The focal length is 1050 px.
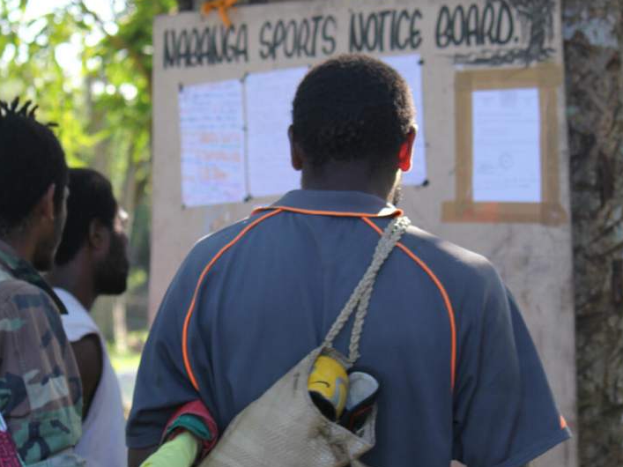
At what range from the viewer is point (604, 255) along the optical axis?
11.5ft

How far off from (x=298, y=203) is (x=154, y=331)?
14.6 inches

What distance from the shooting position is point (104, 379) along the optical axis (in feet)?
9.48

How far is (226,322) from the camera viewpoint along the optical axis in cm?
196

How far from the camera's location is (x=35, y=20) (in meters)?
6.62

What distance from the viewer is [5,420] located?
2.29 meters

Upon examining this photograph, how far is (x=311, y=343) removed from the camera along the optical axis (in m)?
1.91

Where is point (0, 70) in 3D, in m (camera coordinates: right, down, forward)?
(-2.32, -1.21, 7.91)

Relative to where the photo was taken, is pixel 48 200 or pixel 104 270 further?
pixel 104 270

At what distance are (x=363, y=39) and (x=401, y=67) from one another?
18 centimetres

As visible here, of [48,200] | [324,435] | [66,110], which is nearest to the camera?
[324,435]

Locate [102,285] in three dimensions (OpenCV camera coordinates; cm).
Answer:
(-67, 17, 341)

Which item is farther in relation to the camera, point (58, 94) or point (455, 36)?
point (58, 94)

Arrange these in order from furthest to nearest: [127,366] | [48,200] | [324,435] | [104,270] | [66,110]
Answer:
[127,366], [66,110], [104,270], [48,200], [324,435]

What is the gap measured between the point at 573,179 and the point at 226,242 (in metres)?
1.79

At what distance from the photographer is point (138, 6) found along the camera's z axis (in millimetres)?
6531

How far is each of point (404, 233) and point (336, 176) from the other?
18 cm

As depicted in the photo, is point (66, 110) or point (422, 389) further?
point (66, 110)

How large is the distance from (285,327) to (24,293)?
0.75m

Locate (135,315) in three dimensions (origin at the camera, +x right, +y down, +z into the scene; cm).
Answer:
(-731, 338, 4382)

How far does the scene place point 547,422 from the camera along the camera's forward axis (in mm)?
1946

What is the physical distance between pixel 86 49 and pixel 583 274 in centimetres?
420

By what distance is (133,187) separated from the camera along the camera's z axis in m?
17.3
